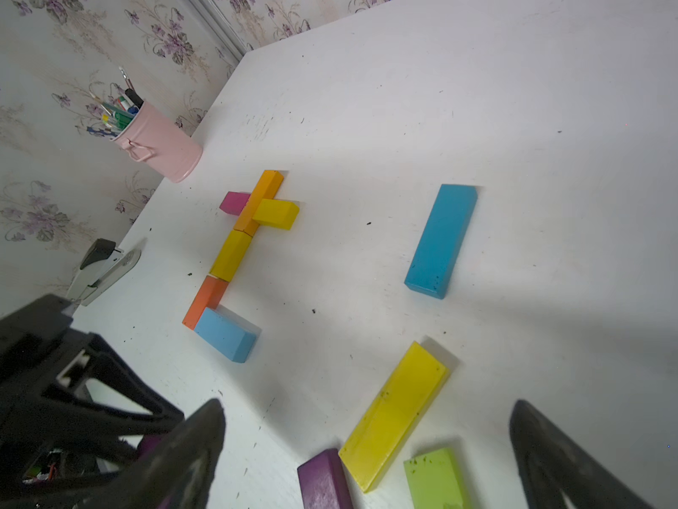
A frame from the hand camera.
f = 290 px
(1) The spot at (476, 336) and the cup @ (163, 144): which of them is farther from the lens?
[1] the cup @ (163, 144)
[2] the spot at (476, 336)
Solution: 1
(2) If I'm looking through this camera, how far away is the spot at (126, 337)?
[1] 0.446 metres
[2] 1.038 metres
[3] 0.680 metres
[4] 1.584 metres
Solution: 1
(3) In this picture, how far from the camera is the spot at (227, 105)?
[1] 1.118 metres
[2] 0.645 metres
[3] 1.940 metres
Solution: 2
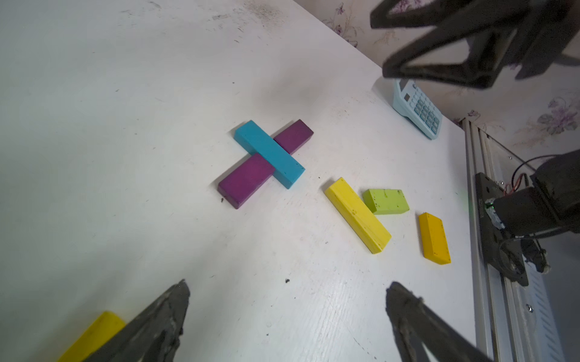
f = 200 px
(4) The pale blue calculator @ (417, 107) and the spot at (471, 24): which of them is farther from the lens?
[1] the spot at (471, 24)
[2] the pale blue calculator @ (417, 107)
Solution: 2
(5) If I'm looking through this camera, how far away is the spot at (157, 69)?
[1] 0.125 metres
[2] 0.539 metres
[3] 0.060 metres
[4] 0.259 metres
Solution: 4
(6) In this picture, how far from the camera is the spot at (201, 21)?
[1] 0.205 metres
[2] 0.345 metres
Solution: 2
